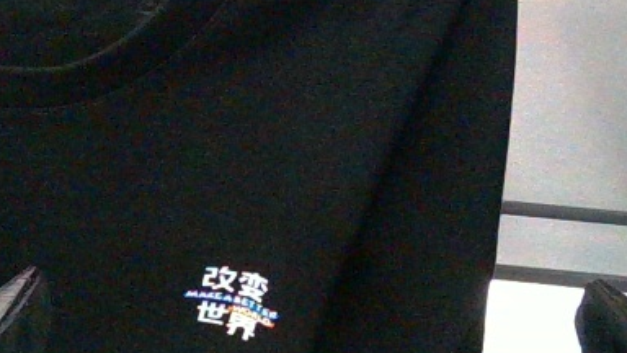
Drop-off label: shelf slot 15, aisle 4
fingertips to the T-shirt at pixel (216, 100), forward component along the gripper's pointing direction only?
15 centimetres

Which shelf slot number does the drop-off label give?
Slot 15

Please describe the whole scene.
A black T-shirt fills most of the view, with its round collar at the upper left and a small printed design in white, blue and orange near the bottom. To the right is a pale background crossed by dark horizontal bands, with a very bright area below them. Dark gripper parts show at the lower left and lower right edges.

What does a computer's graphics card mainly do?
Produces images for the display

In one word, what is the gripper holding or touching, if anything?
Nothing

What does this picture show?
It shows a black T-shirt with a small printed design of Chinese characters and English words, seen up close against a pale background.

